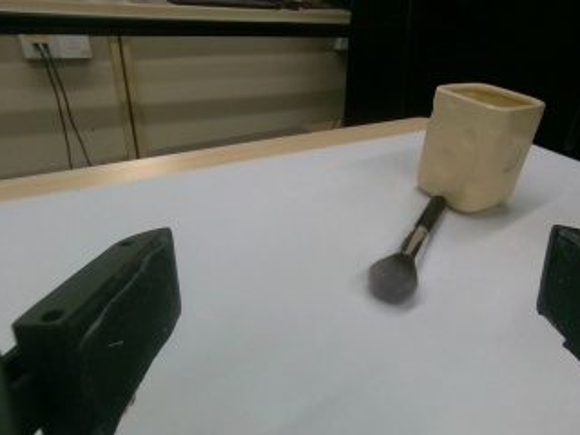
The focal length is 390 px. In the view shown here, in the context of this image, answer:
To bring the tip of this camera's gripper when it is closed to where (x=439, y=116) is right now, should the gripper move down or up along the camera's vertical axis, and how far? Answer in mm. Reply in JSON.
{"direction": "up", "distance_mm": 103}

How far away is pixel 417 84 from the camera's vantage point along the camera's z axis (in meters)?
1.362

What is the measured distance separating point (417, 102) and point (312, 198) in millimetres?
1150

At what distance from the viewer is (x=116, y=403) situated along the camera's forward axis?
0.069 meters

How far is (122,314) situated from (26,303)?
232mm

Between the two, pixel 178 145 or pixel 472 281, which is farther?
pixel 178 145

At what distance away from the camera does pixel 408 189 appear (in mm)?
418

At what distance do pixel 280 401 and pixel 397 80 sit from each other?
4.525ft

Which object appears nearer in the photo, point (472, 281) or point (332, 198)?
point (472, 281)

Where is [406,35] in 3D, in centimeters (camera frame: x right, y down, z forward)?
(39.8, -62.0, 130.7)

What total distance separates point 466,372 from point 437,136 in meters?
0.228

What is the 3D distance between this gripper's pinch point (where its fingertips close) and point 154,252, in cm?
5.4

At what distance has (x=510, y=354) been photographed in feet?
0.766

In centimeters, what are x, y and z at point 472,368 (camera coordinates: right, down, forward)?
(10.8, 9.0, 22.4)

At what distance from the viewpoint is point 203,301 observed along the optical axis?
26.4 cm

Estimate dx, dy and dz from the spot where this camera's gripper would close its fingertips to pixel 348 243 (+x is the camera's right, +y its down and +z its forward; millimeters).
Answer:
(32, 14, 215)

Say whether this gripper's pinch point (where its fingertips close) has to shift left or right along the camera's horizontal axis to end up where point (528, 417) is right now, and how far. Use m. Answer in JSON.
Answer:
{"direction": "right", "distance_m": 0.109}

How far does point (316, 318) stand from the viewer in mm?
254

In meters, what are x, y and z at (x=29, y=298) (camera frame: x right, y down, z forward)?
(-0.164, 0.051, 0.260)

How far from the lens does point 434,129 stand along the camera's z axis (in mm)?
371

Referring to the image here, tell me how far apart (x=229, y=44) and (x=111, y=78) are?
441 millimetres

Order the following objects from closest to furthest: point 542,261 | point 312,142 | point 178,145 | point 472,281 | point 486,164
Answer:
point 472,281 < point 542,261 < point 486,164 < point 312,142 < point 178,145

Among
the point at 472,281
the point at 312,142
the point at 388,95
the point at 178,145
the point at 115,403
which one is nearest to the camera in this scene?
the point at 115,403

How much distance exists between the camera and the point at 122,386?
0.071 m

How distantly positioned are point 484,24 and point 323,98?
87.6 centimetres

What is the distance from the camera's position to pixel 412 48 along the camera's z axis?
135.1 centimetres

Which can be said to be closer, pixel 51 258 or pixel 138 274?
pixel 138 274
